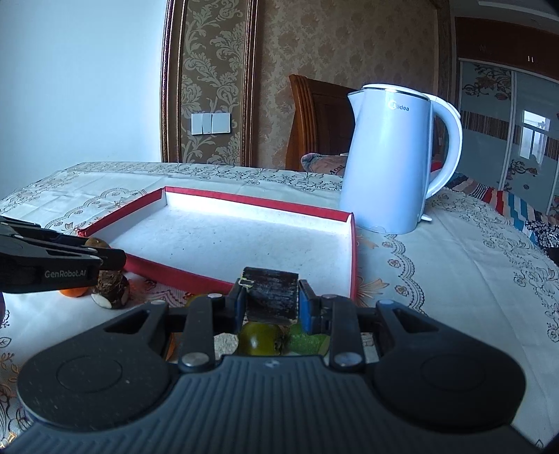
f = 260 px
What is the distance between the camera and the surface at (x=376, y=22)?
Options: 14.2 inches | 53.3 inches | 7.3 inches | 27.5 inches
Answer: 53.3 inches
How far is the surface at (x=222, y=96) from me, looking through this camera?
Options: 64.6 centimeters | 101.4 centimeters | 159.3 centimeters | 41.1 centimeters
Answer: 101.4 centimeters
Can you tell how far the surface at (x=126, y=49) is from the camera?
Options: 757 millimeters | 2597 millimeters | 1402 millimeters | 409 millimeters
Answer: 757 millimeters
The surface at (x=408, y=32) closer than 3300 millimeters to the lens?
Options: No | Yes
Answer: Yes
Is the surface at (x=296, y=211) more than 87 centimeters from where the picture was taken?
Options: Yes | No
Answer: No
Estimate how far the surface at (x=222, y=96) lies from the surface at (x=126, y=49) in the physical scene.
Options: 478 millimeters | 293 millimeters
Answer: 478 millimeters
